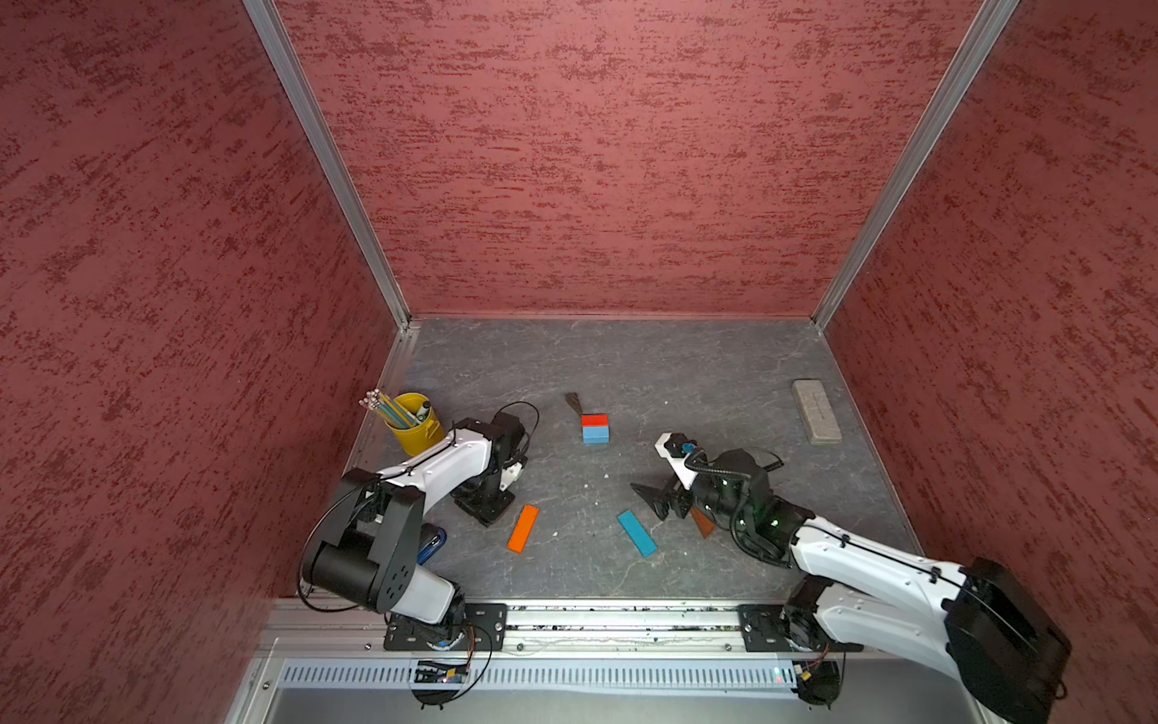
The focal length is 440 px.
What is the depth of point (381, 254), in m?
1.097
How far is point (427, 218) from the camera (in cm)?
102.3
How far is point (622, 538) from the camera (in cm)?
85.7
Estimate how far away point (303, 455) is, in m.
0.851
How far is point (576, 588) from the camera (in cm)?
79.9
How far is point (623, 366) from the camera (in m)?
1.133
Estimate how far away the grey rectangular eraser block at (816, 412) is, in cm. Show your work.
Edges: (805, 380), (828, 443)
Physical size ≈ 16.1 cm
Size in pixels = √((828 - 805)² + (443 - 380)²) = 67 px
Depth = focal length · physical size / size in pixels = 440 · 16.1 / 67 = 105.7 cm
